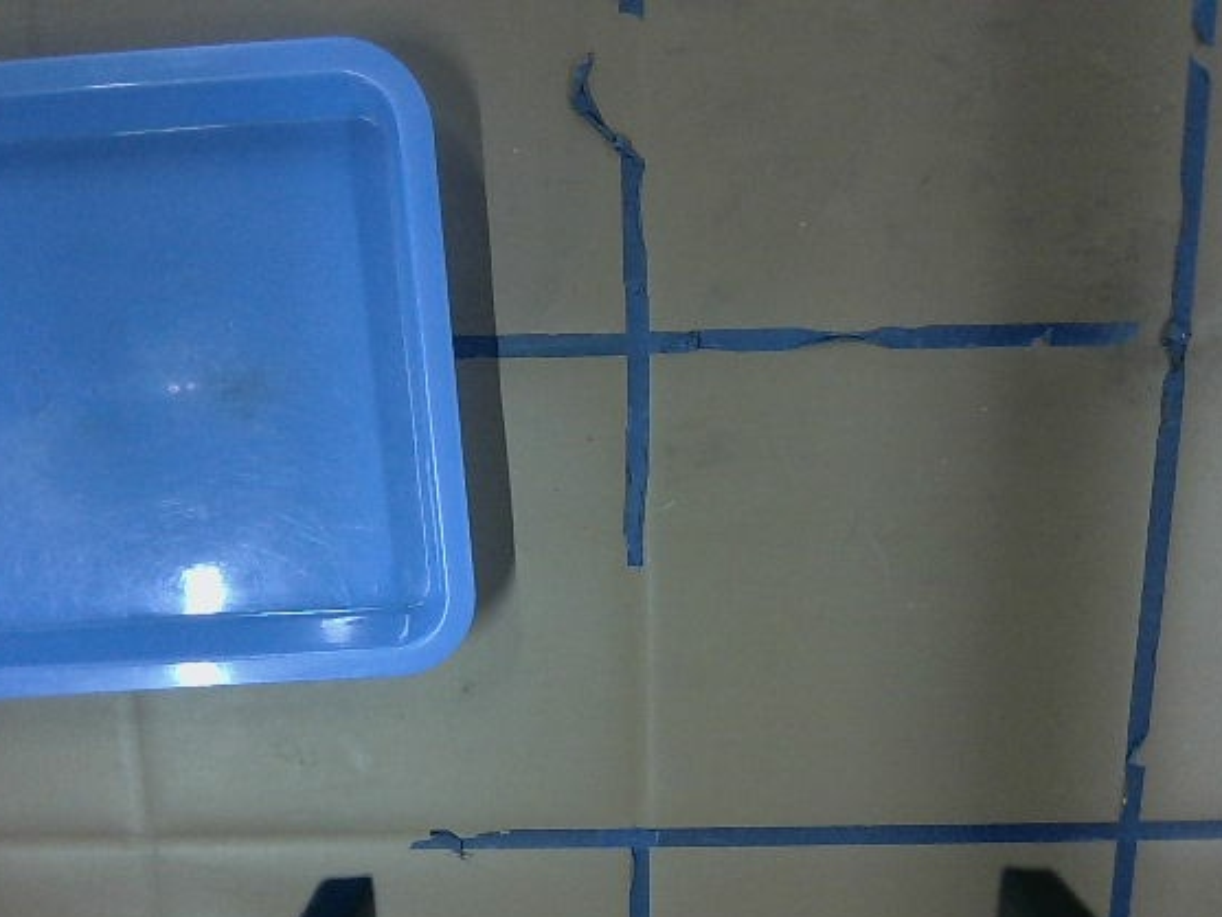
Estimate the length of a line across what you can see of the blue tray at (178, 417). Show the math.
Physical size: about 26.3 cm
Edge pixels: (154, 53), (188, 684)
Size in pixels = sqrt((188 - 154)^2 + (684 - 53)^2) = 632 px
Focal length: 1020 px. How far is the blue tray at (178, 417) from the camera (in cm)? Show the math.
Depth = focal length * physical size / size in pixels = 1020 * 26.3 / 632 = 42.4 cm
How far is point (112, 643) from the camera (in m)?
0.471
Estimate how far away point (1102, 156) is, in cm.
43.4
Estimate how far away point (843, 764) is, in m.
0.493
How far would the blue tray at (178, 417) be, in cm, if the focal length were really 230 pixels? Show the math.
Depth = focal length * physical size / size in pixels = 230 * 26.3 / 632 = 9.6 cm
